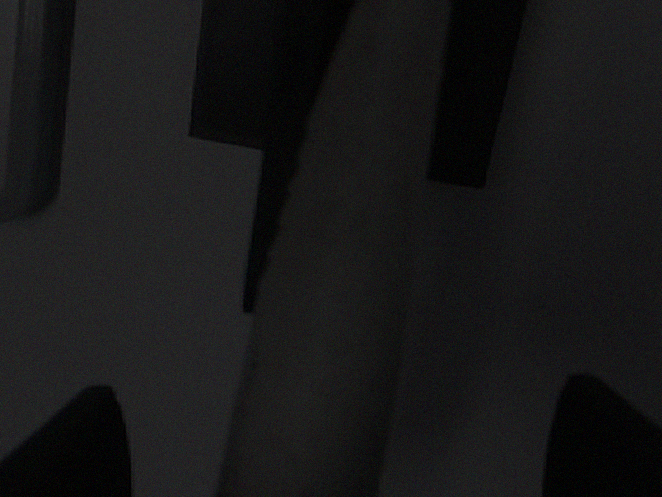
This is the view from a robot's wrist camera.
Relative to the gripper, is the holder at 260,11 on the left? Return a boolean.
True
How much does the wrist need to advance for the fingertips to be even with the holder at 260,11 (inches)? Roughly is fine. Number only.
5
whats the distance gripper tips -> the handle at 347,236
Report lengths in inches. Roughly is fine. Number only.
2
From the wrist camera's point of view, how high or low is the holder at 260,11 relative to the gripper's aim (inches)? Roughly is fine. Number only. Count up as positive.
2
